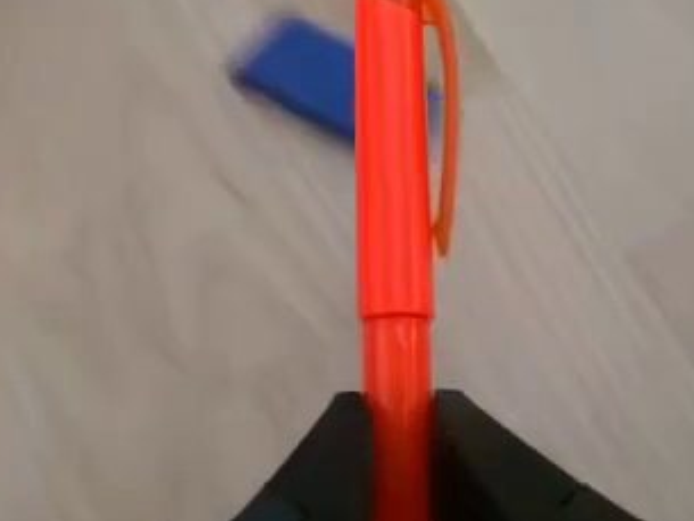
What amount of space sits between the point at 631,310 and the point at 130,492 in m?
0.105

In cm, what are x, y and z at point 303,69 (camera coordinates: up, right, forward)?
(4.5, -1.0, 17.5)

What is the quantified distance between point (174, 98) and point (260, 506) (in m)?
0.131

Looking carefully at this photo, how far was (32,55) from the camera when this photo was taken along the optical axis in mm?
188

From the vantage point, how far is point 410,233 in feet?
0.348

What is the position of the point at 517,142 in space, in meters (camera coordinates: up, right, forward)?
(0.027, 0.039, 0.170)

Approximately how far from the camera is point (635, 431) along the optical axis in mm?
139

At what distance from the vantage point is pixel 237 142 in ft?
0.568

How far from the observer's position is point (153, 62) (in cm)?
18.5

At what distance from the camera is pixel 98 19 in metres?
0.192

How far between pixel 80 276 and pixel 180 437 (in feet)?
0.144

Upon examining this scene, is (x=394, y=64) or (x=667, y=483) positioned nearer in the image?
(x=394, y=64)

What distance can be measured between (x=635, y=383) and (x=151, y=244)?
4.12 inches

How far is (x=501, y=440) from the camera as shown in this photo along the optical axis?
87 millimetres

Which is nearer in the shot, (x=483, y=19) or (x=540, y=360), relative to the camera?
(x=540, y=360)

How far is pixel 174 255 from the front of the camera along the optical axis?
0.160 m

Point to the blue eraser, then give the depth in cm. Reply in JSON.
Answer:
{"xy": [308, 69], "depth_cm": 17.5}

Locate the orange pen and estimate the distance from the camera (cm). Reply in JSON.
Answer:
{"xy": [397, 224], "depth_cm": 10.6}
